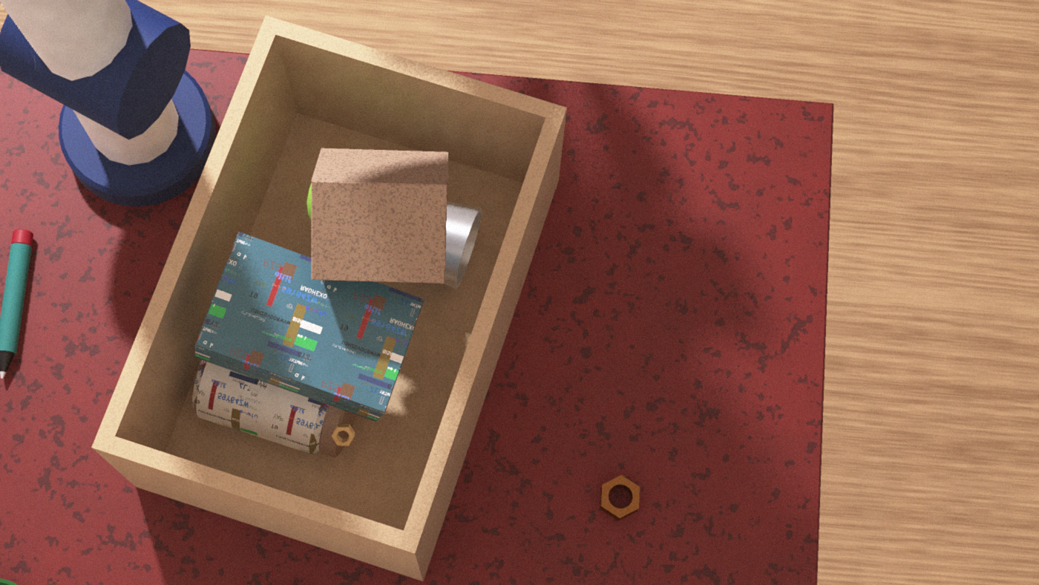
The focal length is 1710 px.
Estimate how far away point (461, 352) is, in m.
1.498
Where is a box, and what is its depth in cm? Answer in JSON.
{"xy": [307, 329], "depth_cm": 134.1}
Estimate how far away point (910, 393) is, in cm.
244.1
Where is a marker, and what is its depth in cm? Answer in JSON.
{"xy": [14, 296], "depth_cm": 149.0}
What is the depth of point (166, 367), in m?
1.387
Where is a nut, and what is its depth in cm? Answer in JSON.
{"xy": [341, 440], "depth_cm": 139.9}
